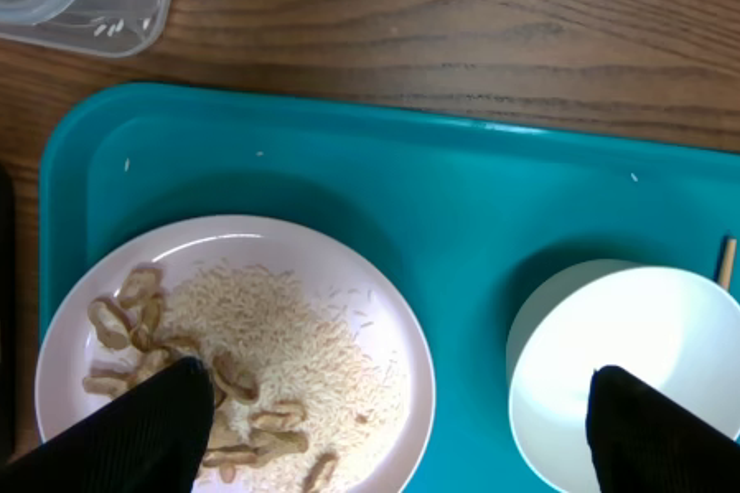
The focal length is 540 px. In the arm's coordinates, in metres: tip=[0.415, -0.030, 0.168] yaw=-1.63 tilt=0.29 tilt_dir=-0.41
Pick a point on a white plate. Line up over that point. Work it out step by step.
White plate: at (187, 246)
Where the gripper would land: (365, 202)
Error right in the picture ≈ -0.084 m
Error up in the picture ≈ -0.019 m
Picture right, in the arm's axes = (cos(yaw), sin(yaw)) = (cos(-1.63), sin(-1.63)) = (-0.059, -0.998)
Picture up, in the arm's axes = (-sin(yaw), cos(yaw)) = (0.998, -0.059)
Move = error right × picture right + error up × picture up = -0.084 × (-0.059, -0.998) + (-0.019) × (0.998, -0.059) = (-0.014, 0.085) m
Target = tip + move = (0.415, -0.030) + (-0.014, 0.085) = (0.401, 0.055) m
Distance to move = √((-0.014)² + 0.085²) = 0.086 m
Lined up already (within 0.02 m)? 0.086 ≥ 0.02, so no
